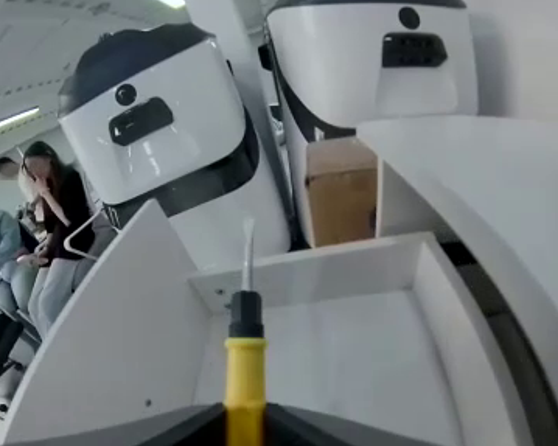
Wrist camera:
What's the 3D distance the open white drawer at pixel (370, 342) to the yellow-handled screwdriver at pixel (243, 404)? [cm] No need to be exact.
20 centimetres
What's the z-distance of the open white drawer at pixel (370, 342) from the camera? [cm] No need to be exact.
23 centimetres
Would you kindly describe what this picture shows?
A yellow and black screwdriver points up in front of an open white drawer, with a cardboard box and two large white and dark machines behind it, and people seated at the left.
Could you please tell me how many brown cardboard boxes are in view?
One box
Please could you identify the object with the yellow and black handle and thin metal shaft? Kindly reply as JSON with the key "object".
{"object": "screwdriver"}
